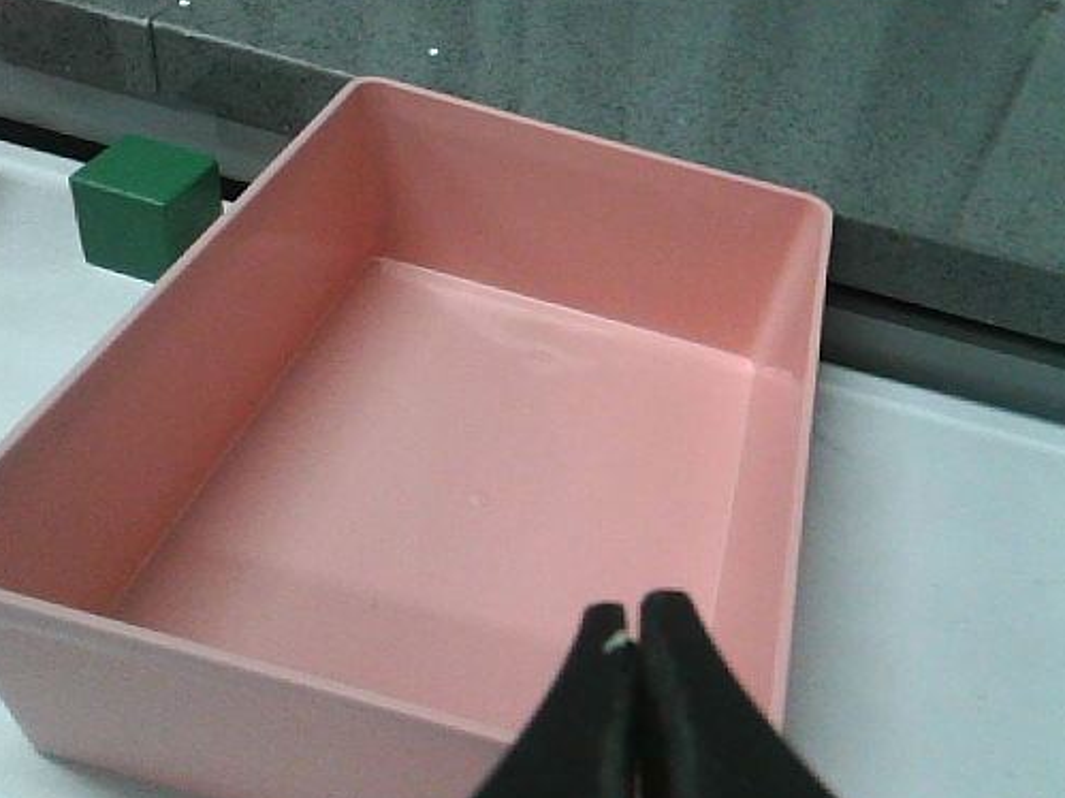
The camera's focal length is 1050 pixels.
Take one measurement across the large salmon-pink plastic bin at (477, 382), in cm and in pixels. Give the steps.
True size ≈ 23.8 cm
Opposite edges: (69, 377), (794, 575)
Size in pixels = √((794 - 69)² + (575 - 377)²) = 752 px
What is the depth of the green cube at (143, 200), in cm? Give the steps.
True size ≈ 6.7 cm
Opposite edges: (121, 273), (161, 142)
Size in pixels = √((161 - 121)² + (273 - 142)²) = 137 px
Depth = focal length × true size / size in pixels = 1050 × 6.7 / 137 = 51.4 cm
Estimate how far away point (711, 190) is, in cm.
50.6
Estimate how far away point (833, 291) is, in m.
0.55
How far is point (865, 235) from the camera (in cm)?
52.1
